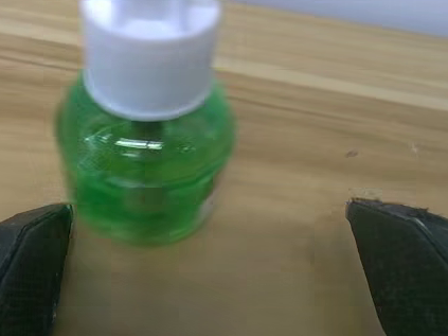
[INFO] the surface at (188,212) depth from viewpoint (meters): 0.100
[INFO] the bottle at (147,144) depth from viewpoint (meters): 0.079
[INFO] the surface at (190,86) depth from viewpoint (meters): 0.076
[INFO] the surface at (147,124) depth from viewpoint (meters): 0.076
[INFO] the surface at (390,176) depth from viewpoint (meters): 0.133
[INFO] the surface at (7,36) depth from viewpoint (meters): 0.157
